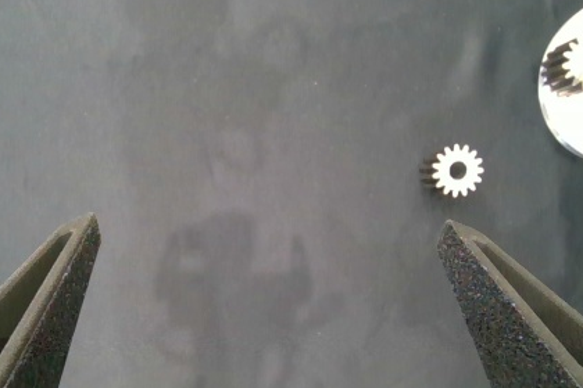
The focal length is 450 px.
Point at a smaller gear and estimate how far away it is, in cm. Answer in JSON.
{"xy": [451, 171], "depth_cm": 37.4}
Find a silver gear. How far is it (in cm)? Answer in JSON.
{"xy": [579, 64], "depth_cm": 35.5}
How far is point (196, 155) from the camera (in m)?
0.384
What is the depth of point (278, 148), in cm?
38.5
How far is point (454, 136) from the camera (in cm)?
38.7
